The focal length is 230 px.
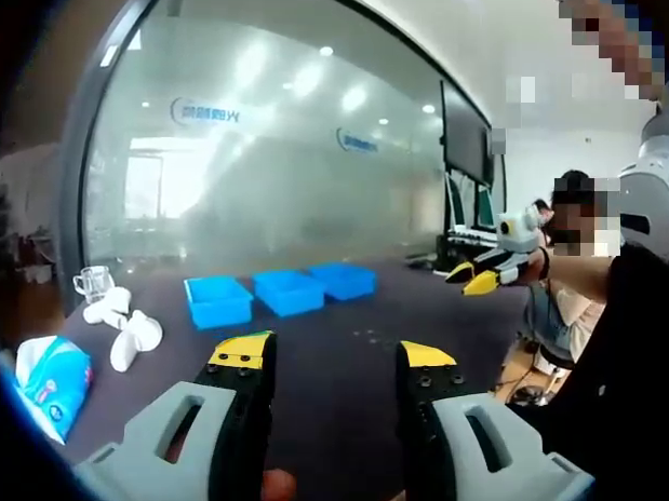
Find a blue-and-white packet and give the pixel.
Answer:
(51, 381)

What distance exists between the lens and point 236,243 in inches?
26.96

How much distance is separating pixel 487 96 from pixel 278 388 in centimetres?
260.7

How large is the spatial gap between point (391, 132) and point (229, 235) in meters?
0.896

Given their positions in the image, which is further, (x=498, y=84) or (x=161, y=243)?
(x=498, y=84)

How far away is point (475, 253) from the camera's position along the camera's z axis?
29.58 inches

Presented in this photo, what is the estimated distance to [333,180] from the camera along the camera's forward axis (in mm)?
863

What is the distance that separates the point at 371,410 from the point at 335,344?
6.52 inches

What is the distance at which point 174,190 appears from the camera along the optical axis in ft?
1.796

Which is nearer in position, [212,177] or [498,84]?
[212,177]

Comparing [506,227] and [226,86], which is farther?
[226,86]

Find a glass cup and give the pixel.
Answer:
(93, 283)

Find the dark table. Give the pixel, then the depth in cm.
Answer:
(343,411), 20.8 cm

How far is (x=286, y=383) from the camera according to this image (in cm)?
25.6

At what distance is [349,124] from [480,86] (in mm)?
1683

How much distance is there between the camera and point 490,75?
1190 millimetres

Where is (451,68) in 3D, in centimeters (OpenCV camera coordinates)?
(94.5, -147.1, 123.3)

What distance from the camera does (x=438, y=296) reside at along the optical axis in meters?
0.609

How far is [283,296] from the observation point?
1.463 feet

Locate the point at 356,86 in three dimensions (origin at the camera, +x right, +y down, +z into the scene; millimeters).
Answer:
(97, -753, 859)
